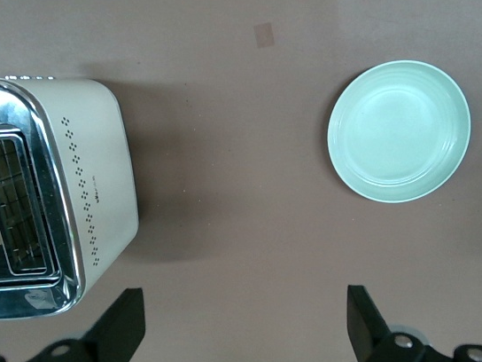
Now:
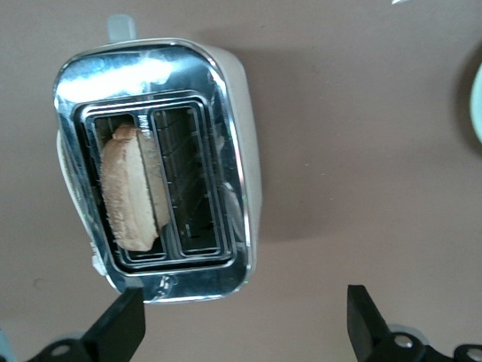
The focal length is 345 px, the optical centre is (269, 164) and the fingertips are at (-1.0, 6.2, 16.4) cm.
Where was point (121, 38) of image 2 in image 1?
out of view
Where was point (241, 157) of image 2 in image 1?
[65, 185]
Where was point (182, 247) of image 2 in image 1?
[13, 267]
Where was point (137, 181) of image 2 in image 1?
out of view
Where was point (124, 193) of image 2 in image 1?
out of view
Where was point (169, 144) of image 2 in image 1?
[9, 170]
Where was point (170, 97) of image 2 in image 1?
out of view
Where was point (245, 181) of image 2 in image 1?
[72, 207]
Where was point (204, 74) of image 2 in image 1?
[19, 111]
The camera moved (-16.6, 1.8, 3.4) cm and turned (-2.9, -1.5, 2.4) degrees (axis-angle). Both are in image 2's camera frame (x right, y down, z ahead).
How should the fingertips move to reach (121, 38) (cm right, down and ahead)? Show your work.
Match in image 1: out of view, so can't triangulate
Depth ≈ 31.8 cm
Right of the camera ≈ -13.8 cm
Down from the camera ≈ -11.7 cm
Offset = (right, down, depth) − fingertips = (-13.8, -11.7, 31.8) − (-1.0, 6.2, 16.4) = (-12.8, -17.9, 15.4) cm
Would closing now pinch that exact spot? no
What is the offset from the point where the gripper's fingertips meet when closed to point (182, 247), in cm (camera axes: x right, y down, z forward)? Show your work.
Match in image 1: (13, 267)
Lens distortion: small
Without the rotation = (13, 267) rotated by (2.9, 1.5, -2.4) degrees = (34, 257)
Disparity in x = 34 − 182 = -148 px
Pixels from centre = 34 − 269 = -235 px
Depth = (focal length × move right − pixels from centre × move ahead) / disparity = (345 × (-16.6) − (-235) × 3.4) / (-148) = (-5727 − (-799)) / (-148) = -4928 / (-148) = 33.3 cm
Right of the camera = (x − centre x) × depth / focal length = (182 − 269) × 33.3 / 345 = -8.4 cm
Down from the camera = (y − centre y) × depth / focal length = (247 − 164) × 33.3 / 345 = 8.0 cm
Offset = (right, down, depth) − fingertips = (-8.4, 8.0, 33.3) − (-1.0, 6.2, 16.4) = (-7.4, 1.8, 16.9) cm
Would closing now pinch that exact spot? no
